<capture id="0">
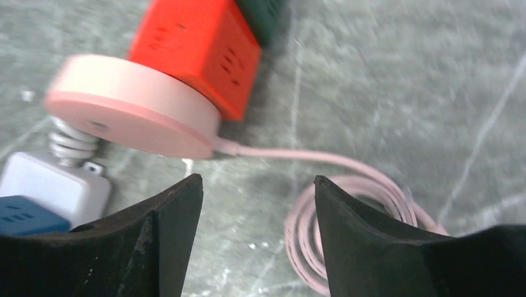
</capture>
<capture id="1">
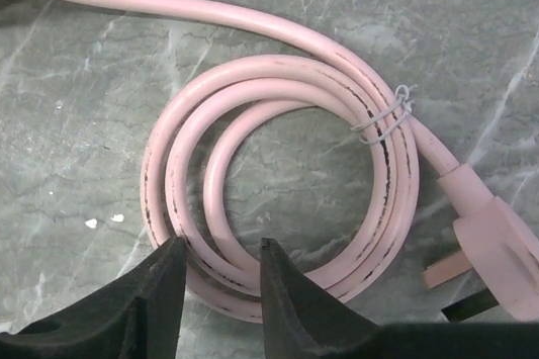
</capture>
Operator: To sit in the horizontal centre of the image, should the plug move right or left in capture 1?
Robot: left
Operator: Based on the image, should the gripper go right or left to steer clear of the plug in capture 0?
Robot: right
